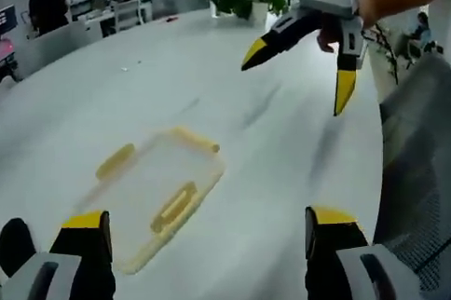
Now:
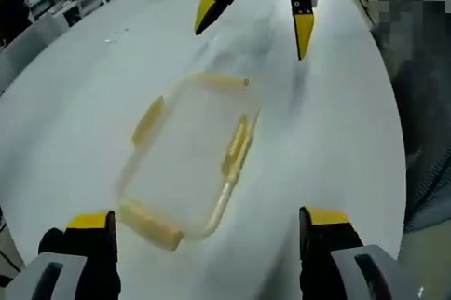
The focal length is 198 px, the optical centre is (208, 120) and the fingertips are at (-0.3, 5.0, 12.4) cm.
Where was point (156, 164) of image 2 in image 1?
[110, 201]
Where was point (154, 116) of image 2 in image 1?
[118, 161]
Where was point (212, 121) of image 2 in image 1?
[171, 178]
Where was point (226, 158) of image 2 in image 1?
[158, 219]
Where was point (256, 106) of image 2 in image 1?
[217, 174]
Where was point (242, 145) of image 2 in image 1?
[183, 209]
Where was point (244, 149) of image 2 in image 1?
[186, 213]
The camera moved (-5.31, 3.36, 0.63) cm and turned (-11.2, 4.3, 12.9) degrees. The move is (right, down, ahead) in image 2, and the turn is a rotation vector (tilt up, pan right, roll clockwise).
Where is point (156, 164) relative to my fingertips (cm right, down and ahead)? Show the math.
Same point in image 1: (110, 201)
Lens distortion: too large to triangulate
Depth by eye ≈ 19.9 cm
Right of the camera ≈ -5.4 cm
Down from the camera ≈ 4.6 cm
From the fingertips = (right, down, depth) − fingertips = (-5.4, 4.6, 19.9) − (-0.3, 5.0, 12.4) = (-5.1, -0.4, 7.5) cm
Between the fingers? no
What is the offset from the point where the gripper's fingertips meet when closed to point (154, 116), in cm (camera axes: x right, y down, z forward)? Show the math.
Same point in image 1: (118, 161)
Lens distortion: too large to triangulate
Depth by eye ≈ 21.2 cm
Right of the camera = (x − centre x) × depth / focal length = (154 − 208) × 21.2 / 198 = -5.8 cm
Down from the camera = (y − centre y) × depth / focal length = (116 − 120) × 21.2 / 198 = -0.4 cm
From the fingertips = (right, down, depth) − fingertips = (-5.8, -0.4, 21.2) − (-0.3, 5.0, 12.4) = (-5.5, -5.4, 8.8) cm
Between the fingers? no
